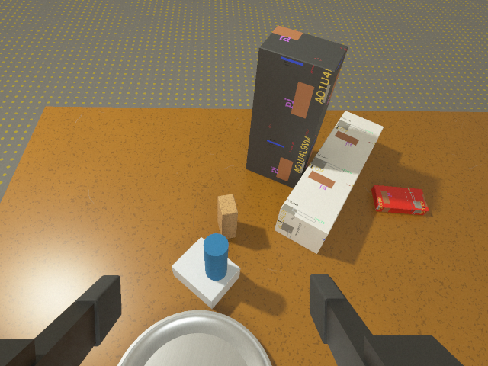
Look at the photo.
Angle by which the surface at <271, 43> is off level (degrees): 0
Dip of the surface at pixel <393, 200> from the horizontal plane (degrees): 0
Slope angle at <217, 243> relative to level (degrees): 0
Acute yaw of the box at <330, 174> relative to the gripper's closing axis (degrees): 58
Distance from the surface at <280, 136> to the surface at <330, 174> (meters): 0.083
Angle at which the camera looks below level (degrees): 53
